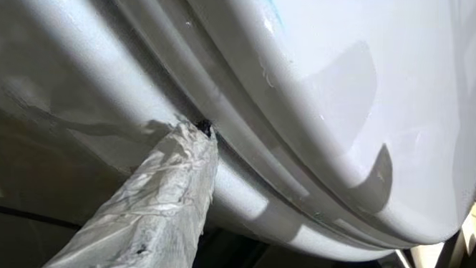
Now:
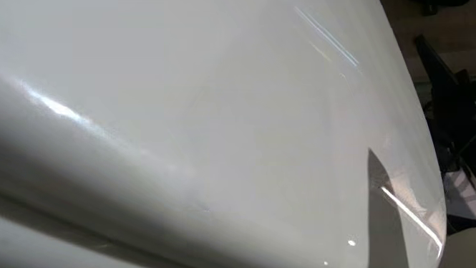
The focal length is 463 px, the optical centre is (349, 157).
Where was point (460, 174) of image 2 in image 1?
out of view
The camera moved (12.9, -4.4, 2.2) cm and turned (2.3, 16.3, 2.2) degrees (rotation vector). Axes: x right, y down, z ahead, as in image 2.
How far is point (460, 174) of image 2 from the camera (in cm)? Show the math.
Match in image 1: out of view, so can't triangulate
Depth ≈ 53.3 cm
